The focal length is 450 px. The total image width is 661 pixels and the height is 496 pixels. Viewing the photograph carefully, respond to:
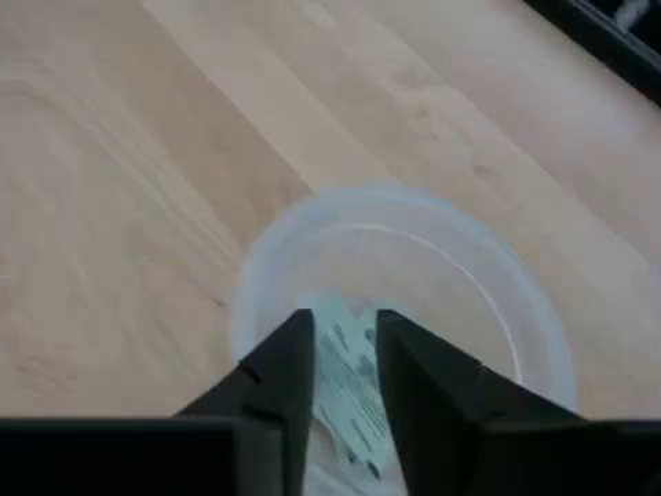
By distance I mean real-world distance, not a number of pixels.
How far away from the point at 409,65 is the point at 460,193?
0.364 feet

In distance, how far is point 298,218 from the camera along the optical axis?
212 millimetres

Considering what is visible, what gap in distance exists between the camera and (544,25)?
16.27 inches

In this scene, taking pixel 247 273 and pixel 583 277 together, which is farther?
pixel 583 277

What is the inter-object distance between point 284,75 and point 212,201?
0.107 metres

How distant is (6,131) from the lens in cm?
18.9

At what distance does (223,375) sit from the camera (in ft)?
0.543

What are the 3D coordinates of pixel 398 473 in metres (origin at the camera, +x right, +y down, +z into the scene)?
(0.024, 0.079, 0.157)

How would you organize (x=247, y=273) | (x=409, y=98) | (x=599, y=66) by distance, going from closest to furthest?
(x=247, y=273)
(x=409, y=98)
(x=599, y=66)

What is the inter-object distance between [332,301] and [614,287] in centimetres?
17.2

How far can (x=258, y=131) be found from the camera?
23.6 cm

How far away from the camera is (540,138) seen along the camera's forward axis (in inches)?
12.37

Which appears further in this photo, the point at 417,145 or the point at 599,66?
the point at 599,66

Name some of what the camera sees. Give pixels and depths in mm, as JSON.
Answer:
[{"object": "round container", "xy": [409, 236], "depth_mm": 224}, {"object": "packet", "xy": [349, 375], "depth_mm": 171}]

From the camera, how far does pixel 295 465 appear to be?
7.1 cm

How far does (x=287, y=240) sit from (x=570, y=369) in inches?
5.82

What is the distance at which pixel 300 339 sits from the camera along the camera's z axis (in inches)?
3.40

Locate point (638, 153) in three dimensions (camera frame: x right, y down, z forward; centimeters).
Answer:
(22.7, -7.0, 34.4)
